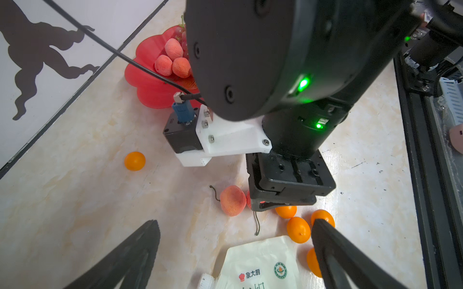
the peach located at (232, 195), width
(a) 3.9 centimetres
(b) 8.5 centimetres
(a) 3.9 centimetres
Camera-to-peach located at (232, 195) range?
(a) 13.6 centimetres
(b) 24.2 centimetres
(b) 24.2 centimetres
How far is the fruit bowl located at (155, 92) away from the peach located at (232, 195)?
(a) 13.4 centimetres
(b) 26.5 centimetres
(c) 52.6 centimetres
(b) 26.5 centimetres
